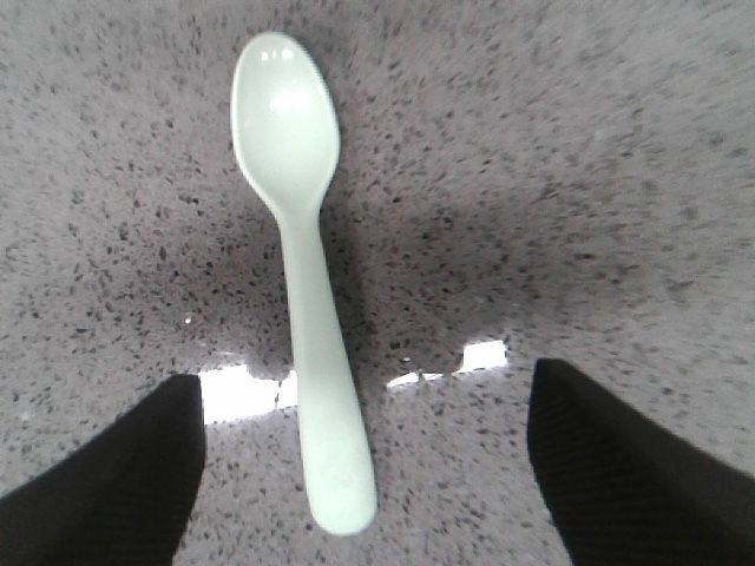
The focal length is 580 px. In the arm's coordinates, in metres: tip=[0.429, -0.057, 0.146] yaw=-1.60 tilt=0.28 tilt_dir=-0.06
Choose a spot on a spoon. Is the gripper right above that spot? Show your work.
Spoon: at (309, 295)
Going straight down, the gripper lands at: (355, 322)
Gap right in the picture ≈ -0.015 m
Gap up in the picture ≈ 0.011 m
Picture right, in the arm's axes = (cos(yaw), sin(yaw)) = (cos(-1.60), sin(-1.60)) = (-0.029, -1.000)
Picture up, in the arm's axes = (-sin(yaw), cos(yaw)) = (1.000, -0.029)
Move = gap right * picture right + gap up * picture up = -0.015 * (-0.029, -1.000) + 0.011 * (1.000, -0.029) = (0.011, 0.015) m
Goal = tip + move = (0.429, -0.057) + (0.011, 0.015) = (0.440, -0.042) m
Length of the move = sqrt(0.011^2 + 0.015^2) = 0.019 m
Lined up (within 0.02 m)? 0.019 < 0.02, so yes
